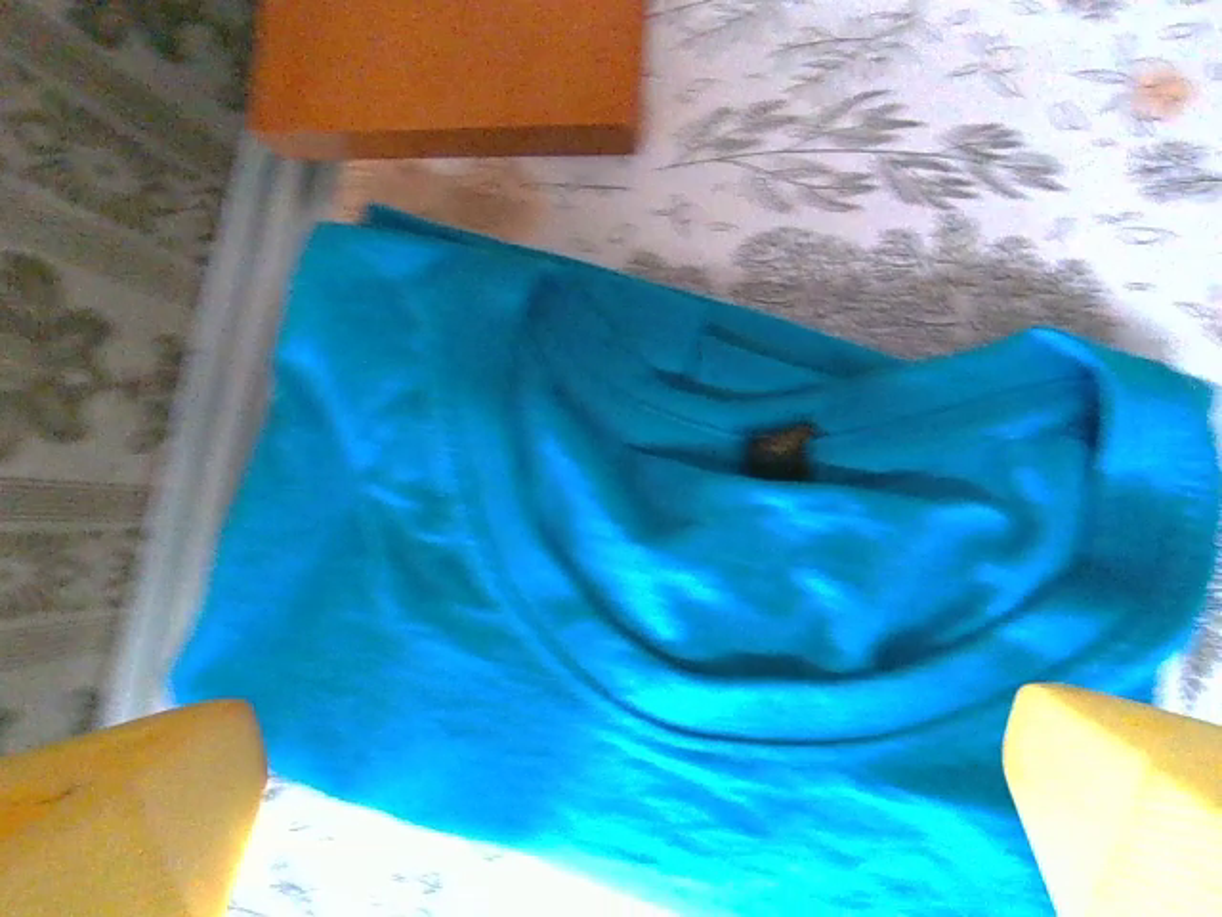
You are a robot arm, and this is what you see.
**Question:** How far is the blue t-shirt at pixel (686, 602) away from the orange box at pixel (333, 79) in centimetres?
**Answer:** 18.8

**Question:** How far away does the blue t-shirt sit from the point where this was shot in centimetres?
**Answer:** 16.7

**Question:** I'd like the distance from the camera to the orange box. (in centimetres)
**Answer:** 22.4

